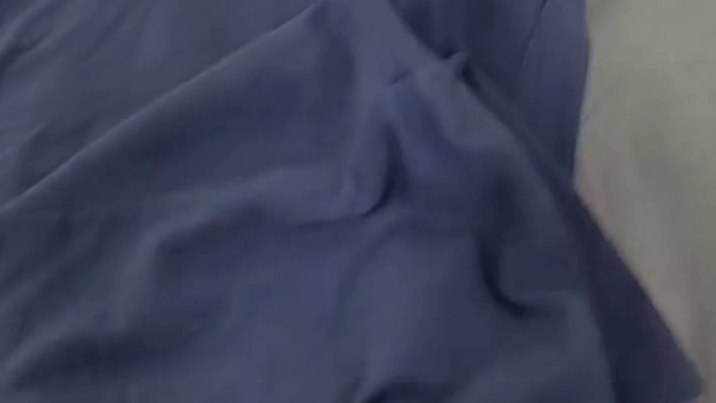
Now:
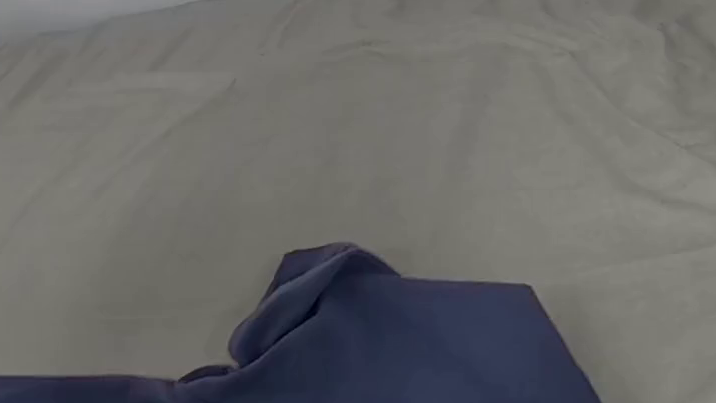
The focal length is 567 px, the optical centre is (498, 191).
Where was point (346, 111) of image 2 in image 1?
out of view
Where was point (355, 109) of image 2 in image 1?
out of view
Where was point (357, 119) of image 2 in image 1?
out of view
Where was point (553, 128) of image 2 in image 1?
out of view
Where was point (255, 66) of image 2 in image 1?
out of view
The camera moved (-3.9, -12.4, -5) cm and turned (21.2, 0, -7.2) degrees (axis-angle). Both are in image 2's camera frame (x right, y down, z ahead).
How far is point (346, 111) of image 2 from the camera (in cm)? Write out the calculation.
Same point in image 1: out of view, so can't triangulate
Estimated depth ≈ 48.8 cm
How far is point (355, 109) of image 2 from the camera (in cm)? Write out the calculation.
Same point in image 1: out of view, so can't triangulate
Estimated depth ≈ 48.7 cm
